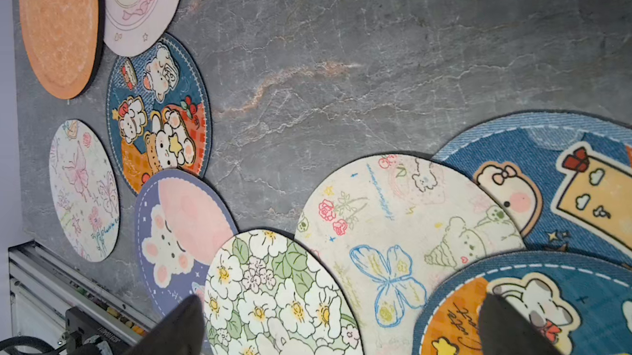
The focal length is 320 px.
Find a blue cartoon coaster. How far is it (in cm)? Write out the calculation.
Location: (159, 122)
Opposite edges: (141, 54), (170, 168)
Size in pixels = sqrt((170 - 141)^2 + (168 - 54)^2) = 118 px
Actual size ≈ 12.0 cm
Distance = focal length * actual size / size in pixels = 320 * 12.0 / 118 = 32.5 cm
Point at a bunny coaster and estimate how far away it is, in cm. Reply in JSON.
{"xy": [397, 220], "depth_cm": 23.1}
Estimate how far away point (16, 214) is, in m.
0.560
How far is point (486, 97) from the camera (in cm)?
20.0
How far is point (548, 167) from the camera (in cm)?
18.7
